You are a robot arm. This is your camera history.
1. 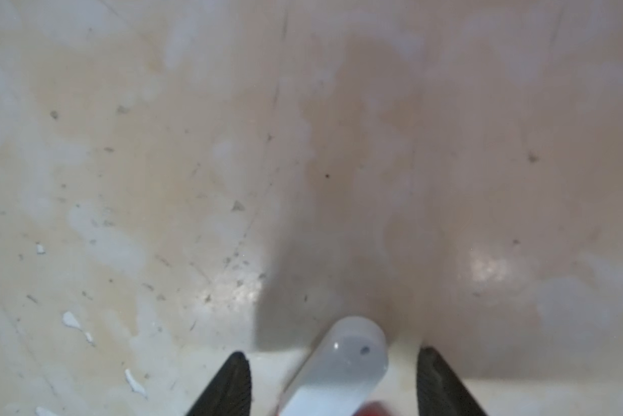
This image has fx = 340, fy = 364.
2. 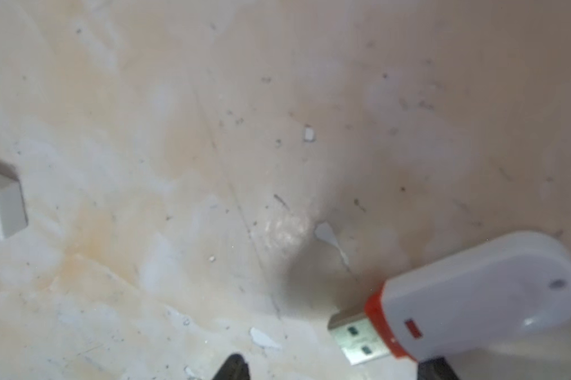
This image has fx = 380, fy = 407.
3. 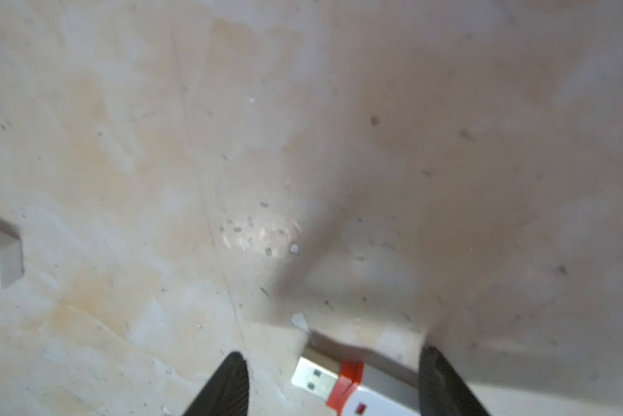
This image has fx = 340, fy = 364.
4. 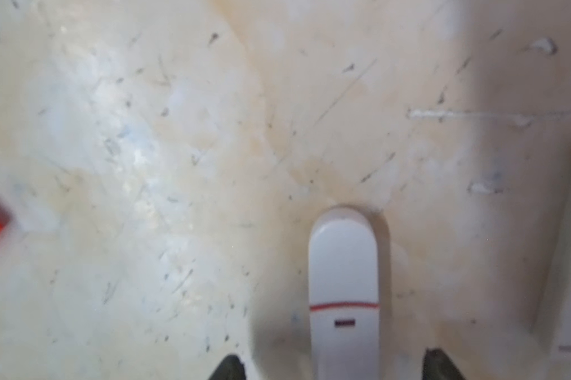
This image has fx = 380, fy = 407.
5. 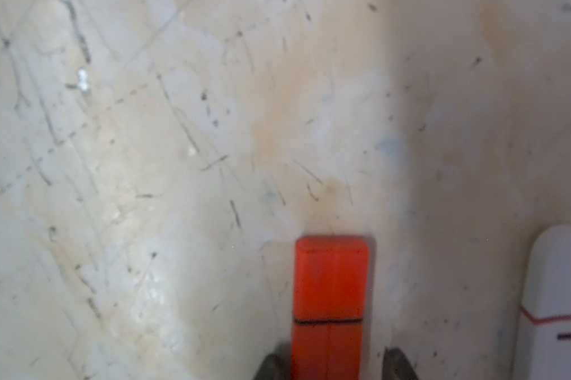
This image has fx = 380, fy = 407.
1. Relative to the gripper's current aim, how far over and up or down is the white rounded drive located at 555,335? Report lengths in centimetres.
right 6, up 0
